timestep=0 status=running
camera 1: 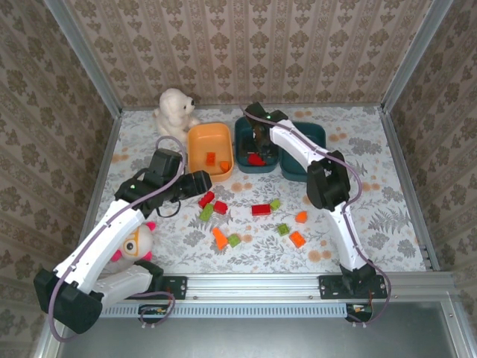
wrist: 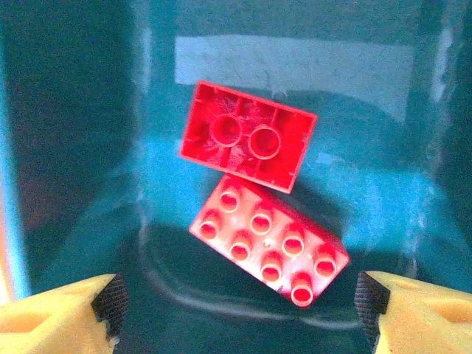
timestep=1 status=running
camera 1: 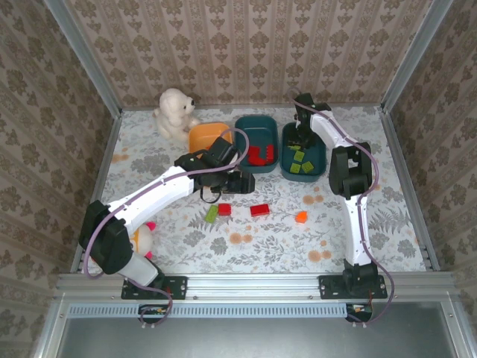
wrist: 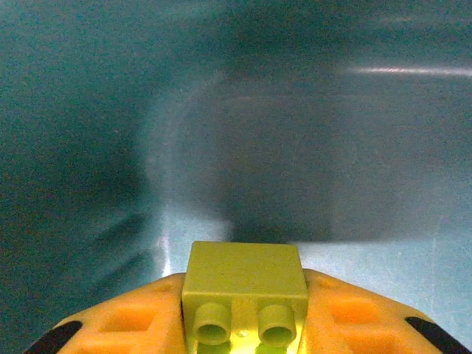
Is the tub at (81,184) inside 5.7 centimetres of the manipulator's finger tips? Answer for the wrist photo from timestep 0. no
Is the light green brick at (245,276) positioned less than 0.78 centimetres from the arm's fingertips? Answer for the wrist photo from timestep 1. no
